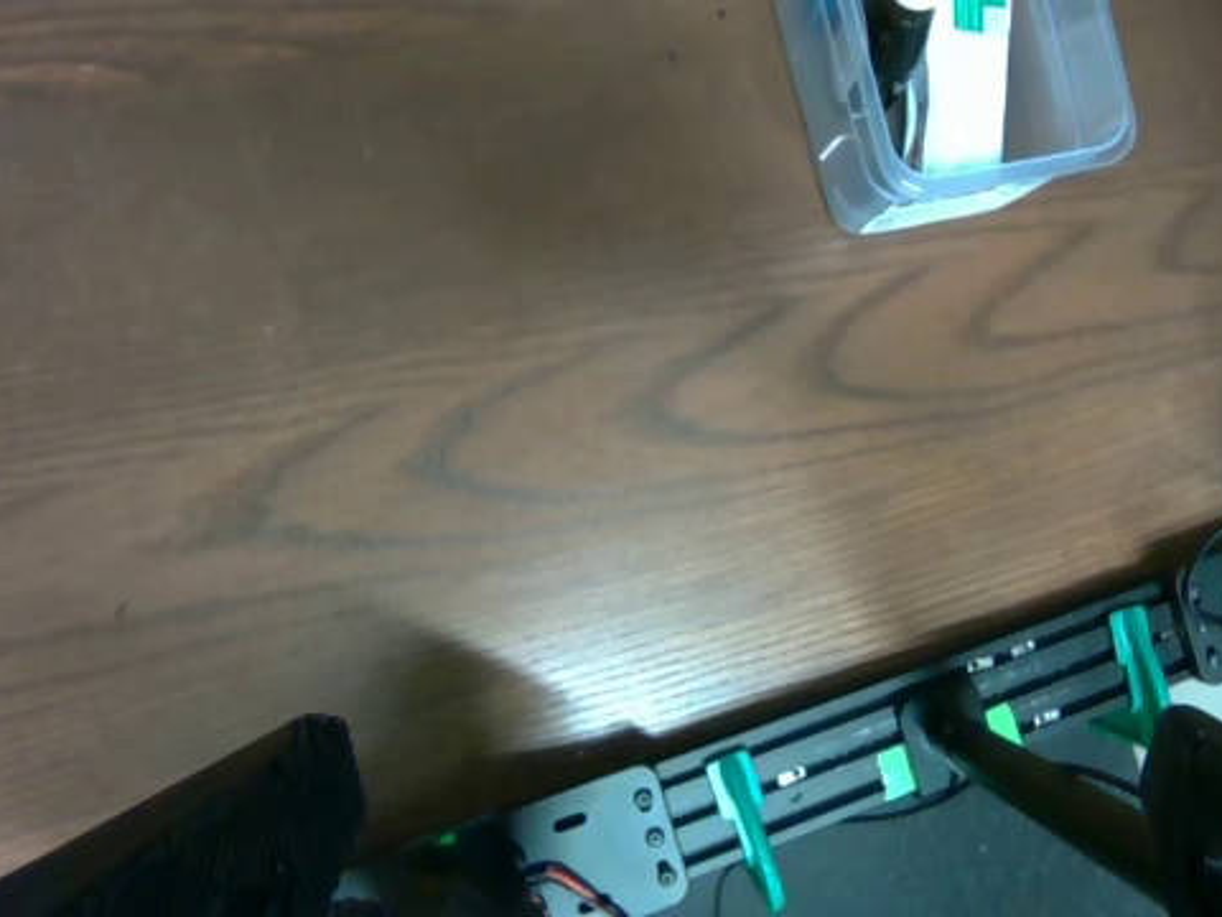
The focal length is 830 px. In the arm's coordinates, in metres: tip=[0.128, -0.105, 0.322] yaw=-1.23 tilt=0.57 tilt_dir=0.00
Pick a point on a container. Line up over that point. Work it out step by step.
Container: at (1073, 126)
Going straight down, the gripper lands at: (587, 572)
Gap right in the picture ≈ 0.234 m
Gap up in the picture ≈ 0.229 m
Picture right, in the arm's axes = (cos(yaw), sin(yaw)) = (cos(-1.23), sin(-1.23)) = (0.334, -0.942)
Picture up, in the arm's axes = (-sin(yaw), cos(yaw)) = (0.942, 0.334)
Move = gap right × picture right + gap up × picture up = 0.234 × (0.334, -0.942) + 0.229 × (0.942, 0.334) = (0.294, -0.144) m
New position = tip + move = (0.128, -0.105) + (0.294, -0.144) = (0.422, -0.249) m
Distance to move = √(0.294² + (-0.144)²) = 0.327 m
Lined up to begin with (within 0.02 m)? 0.327 ≥ 0.02, so no
